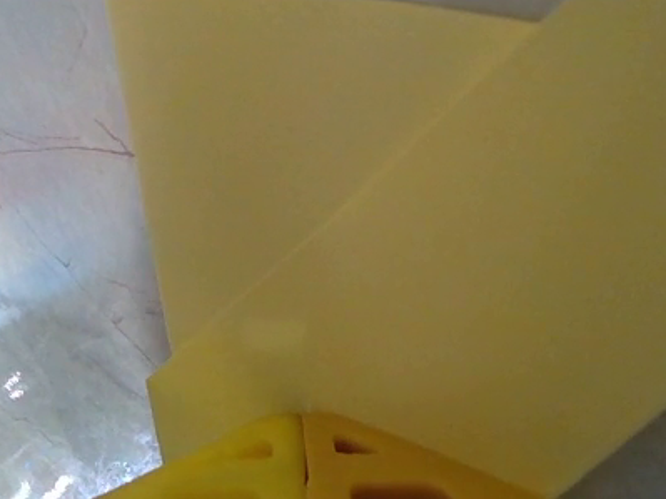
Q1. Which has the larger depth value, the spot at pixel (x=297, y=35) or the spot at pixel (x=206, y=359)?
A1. spot at pixel (x=206, y=359)

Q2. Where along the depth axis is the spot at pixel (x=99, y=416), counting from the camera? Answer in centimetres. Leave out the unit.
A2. 14.6

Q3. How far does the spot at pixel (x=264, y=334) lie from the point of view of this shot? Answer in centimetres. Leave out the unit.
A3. 9.0

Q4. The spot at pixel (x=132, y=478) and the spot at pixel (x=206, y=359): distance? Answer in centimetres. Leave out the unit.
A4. 6.4

